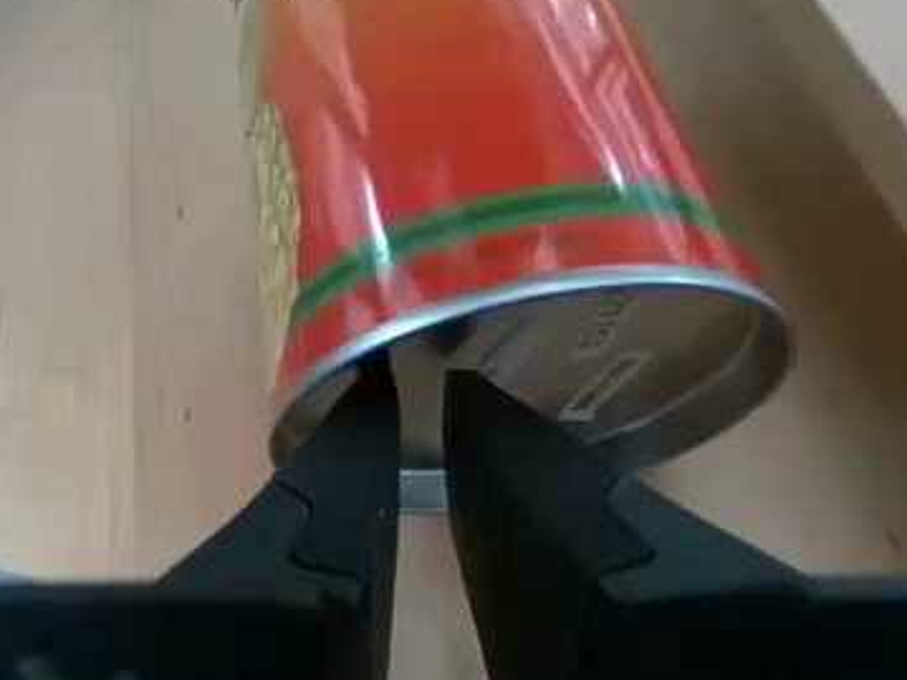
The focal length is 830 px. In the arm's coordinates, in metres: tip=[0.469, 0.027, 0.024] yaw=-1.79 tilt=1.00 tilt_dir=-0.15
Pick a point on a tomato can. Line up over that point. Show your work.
Tomato can: pixel (498, 241)
Going straight down, the gripper lands at: (432, 417)
Error right in the image ≈ 0.008 m
Error up in the image ≈ 0.009 m
Image right, in the arm's axes = (cos(yaw), sin(yaw)) = (cos(-1.79), sin(-1.79)) = (-0.217, -0.976)
Image up, in the arm's axes = (-sin(yaw), cos(yaw)) = (0.976, -0.217)
Move = error right × image right + error up × image up = 0.008 × (-0.217, -0.976) + 0.009 × (0.976, -0.217) = (0.007, -0.010) m
Target = tip + move = (0.469, 0.027) + (0.007, -0.010) = (0.476, 0.017) m
Length of the move = √(0.007² + (-0.010)²) = 0.012 m
Lined up before the move (within 0.02 m)? 0.012 < 0.02, so yes
